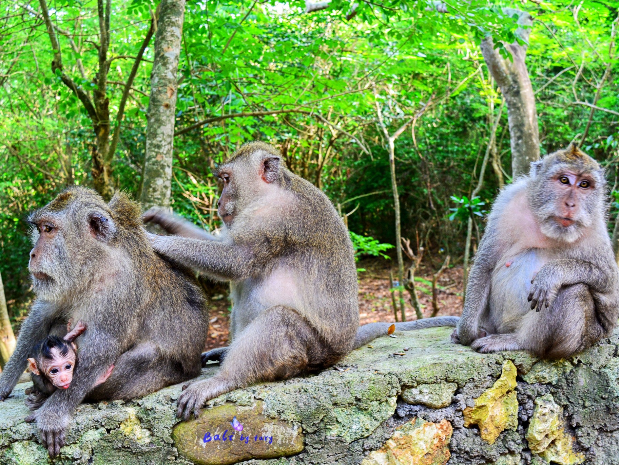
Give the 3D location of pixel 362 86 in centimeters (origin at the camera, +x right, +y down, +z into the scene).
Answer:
(91, -252, 983)

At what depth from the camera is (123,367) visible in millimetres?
3294

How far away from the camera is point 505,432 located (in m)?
3.69

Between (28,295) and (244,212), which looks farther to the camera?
(28,295)

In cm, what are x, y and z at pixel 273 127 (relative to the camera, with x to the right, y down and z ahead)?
(-59, -173, 936)

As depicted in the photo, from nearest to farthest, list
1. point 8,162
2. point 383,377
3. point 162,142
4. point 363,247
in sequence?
point 383,377 < point 162,142 < point 363,247 < point 8,162

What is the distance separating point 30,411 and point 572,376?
136 inches

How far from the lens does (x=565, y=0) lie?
8123mm

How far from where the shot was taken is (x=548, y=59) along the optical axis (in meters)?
13.1

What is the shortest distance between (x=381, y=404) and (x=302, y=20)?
8086 mm

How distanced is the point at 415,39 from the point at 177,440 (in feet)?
16.5

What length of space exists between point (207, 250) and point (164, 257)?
39cm

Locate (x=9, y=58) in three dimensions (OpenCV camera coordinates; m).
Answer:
(-5.08, -2.95, 9.65)

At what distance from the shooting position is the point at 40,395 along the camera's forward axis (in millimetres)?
3342

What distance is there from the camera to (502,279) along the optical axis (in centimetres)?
404

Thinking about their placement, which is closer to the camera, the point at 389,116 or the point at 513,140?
the point at 513,140

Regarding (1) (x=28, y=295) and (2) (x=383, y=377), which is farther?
(1) (x=28, y=295)

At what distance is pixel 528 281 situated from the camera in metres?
3.88

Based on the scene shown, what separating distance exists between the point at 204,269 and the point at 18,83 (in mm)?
11188

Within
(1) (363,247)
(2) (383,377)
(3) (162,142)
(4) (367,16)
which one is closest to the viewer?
(2) (383,377)

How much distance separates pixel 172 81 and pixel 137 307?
2.18 metres

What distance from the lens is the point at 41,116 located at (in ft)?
39.2

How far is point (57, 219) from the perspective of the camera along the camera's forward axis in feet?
10.9
